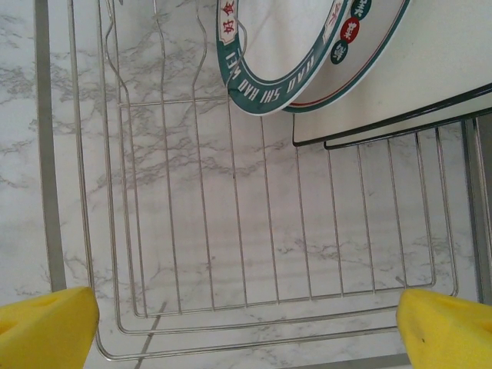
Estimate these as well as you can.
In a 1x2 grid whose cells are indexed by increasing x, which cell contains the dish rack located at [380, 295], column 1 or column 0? column 1
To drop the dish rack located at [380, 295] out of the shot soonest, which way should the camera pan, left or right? left
